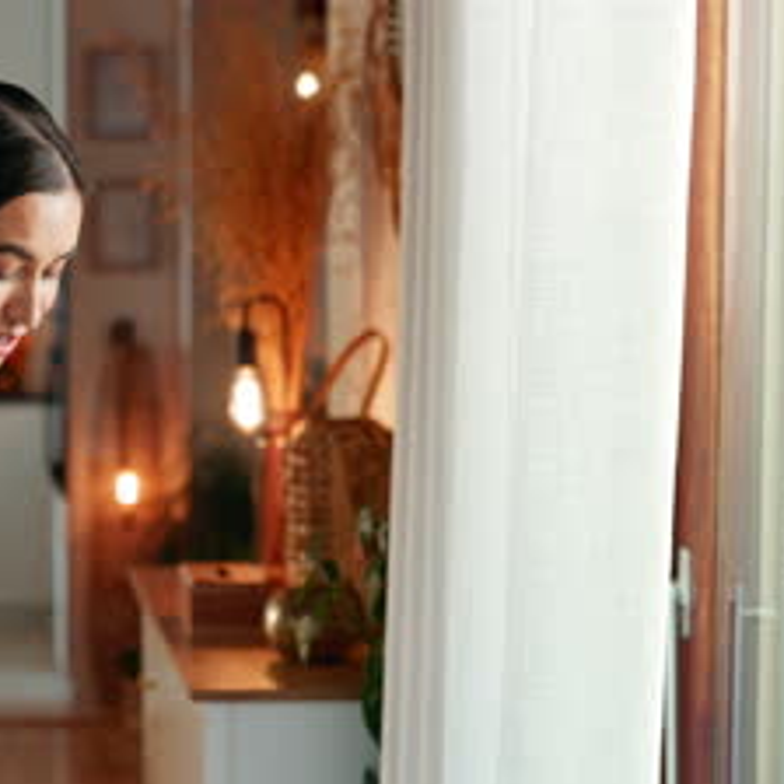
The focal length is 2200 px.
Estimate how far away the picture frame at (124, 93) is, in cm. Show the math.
Endpoints: (120, 46), (120, 141)
True size ≈ 28.1 cm
Size in the image = 141 - 46 = 95 px
Depth = focal length × true size / size in the image = 2200 × 28.1 / 95 = 650.7 cm
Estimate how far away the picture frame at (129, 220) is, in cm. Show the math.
Endpoints: (124, 180), (124, 271)
True size ≈ 27.9 cm
Size in the image = 271 - 180 = 91 px
Depth = focal length × true size / size in the image = 2200 × 27.9 / 91 = 674.5 cm
